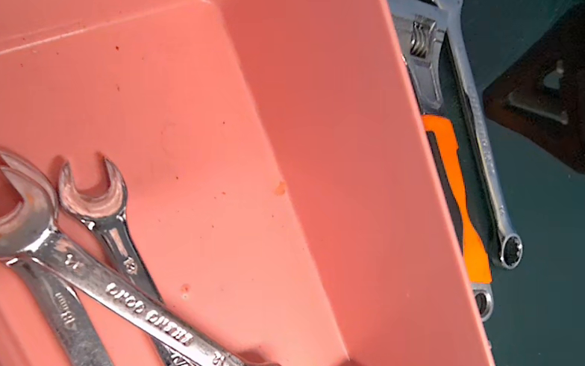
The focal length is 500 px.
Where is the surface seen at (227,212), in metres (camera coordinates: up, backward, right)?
(-0.014, -0.229, -0.030)

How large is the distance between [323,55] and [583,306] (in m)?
0.303

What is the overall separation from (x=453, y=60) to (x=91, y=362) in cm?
25.2

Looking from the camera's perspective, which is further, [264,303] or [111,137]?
[264,303]

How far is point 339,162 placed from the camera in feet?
0.717

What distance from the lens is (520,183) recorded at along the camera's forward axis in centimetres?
34.3

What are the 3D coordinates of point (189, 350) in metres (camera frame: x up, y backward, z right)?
(-0.068, -0.207, -0.045)

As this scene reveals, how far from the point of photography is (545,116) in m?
0.275

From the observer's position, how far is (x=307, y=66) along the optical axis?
213mm

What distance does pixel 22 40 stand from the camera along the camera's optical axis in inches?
7.46

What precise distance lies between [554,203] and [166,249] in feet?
0.930

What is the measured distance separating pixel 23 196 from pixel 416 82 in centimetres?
20.8

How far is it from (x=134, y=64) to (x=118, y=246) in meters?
0.070

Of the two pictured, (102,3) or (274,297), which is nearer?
(102,3)

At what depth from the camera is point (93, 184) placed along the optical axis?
0.653 feet

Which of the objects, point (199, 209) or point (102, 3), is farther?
point (199, 209)

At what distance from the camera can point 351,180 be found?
0.712 feet

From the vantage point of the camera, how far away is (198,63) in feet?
0.750

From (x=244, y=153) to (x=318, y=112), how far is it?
4.2cm

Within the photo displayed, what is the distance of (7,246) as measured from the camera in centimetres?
17.3

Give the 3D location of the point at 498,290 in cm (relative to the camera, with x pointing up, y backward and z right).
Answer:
(-6.8, -32.6, 13.5)
